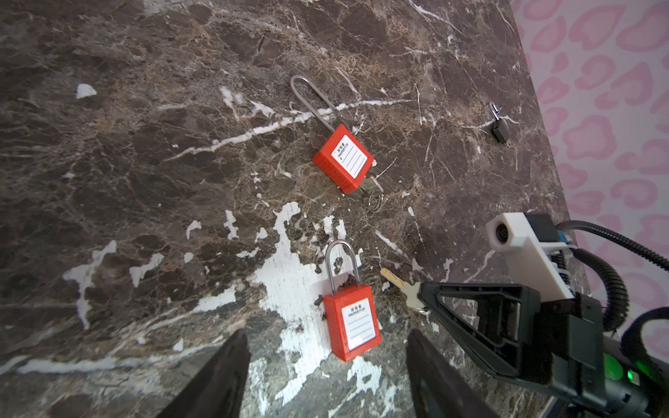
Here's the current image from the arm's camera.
### Do you disagree or agree: the gripper isn't to the left of the small brass-tipped key at (398,283) in the wrist camera image.
(1) disagree (2) agree
1

### Measuring distance in pixels from the image's bottom edge, which of the small dark padlock at (499,129) or the short-shackled red plastic padlock at (351,326) is farther?
(1) the short-shackled red plastic padlock (2) the small dark padlock
2

### Which way should the gripper move sideways to back away from the small dark padlock at (499,129), left or right, from the camera's view?
(1) left (2) right
1

### If the camera were focused on the small brass-tipped key at (398,283), would switching to the small dark padlock at (499,129) mean focusing farther away?
(1) no (2) yes
2

### Would a rule saying the gripper must be to the right of the small brass-tipped key at (398,283), in the camera's view, be satisfied?
(1) no (2) yes
1

### Should a planner that only sees the right half of the picture be able to grasp the small dark padlock at (499,129)?
(1) yes (2) no
1

